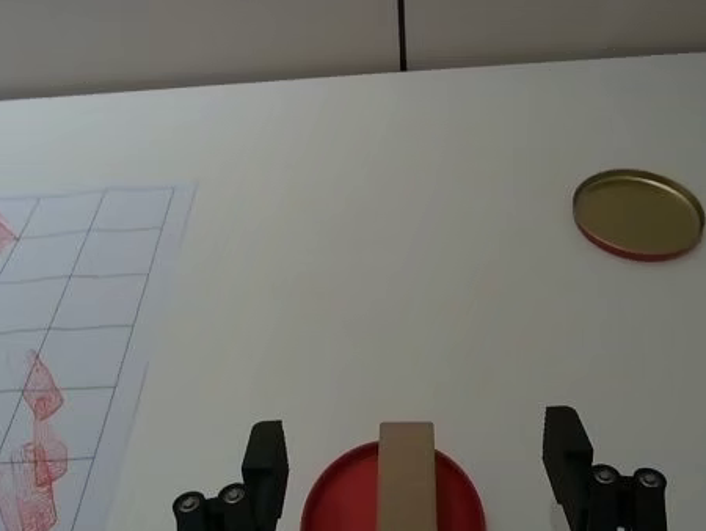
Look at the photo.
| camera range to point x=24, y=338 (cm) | 29.7 |
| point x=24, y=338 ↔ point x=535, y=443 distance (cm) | 23.5 |
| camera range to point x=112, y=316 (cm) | 30.2 |
